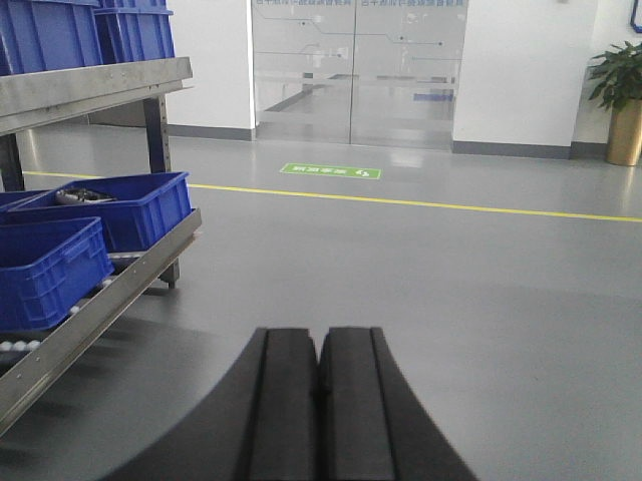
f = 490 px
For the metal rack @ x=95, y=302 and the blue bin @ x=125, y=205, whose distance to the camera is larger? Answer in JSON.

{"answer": "blue bin"}

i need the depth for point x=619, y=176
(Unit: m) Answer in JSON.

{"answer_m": 3.65}

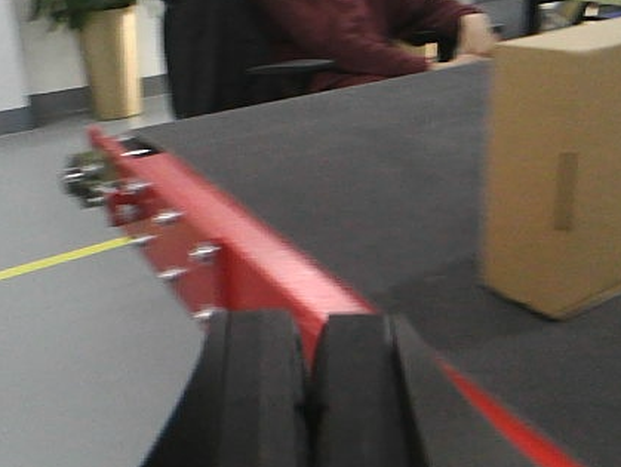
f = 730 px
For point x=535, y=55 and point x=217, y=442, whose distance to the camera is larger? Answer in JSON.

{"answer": "point x=535, y=55"}

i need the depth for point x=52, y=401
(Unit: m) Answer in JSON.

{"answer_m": 1.67}

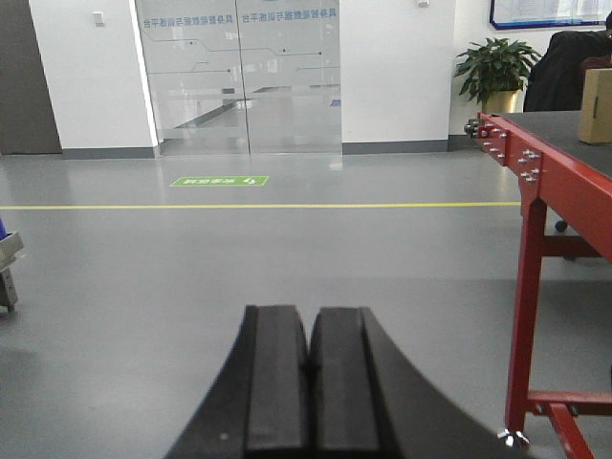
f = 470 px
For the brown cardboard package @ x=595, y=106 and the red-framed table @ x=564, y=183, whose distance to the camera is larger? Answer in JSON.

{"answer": "brown cardboard package"}

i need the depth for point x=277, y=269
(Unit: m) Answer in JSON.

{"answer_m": 2.22}

